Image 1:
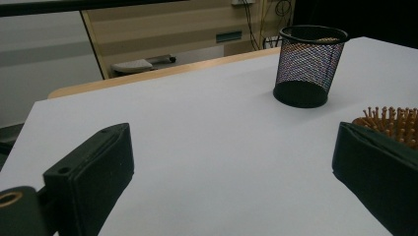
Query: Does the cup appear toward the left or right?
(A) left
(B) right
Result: B
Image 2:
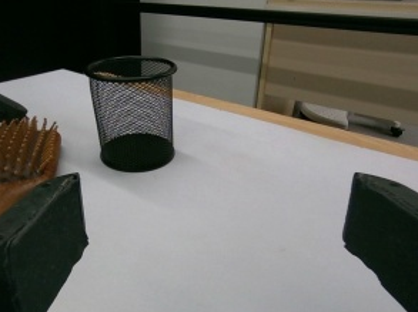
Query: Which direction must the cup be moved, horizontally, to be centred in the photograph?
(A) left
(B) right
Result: B
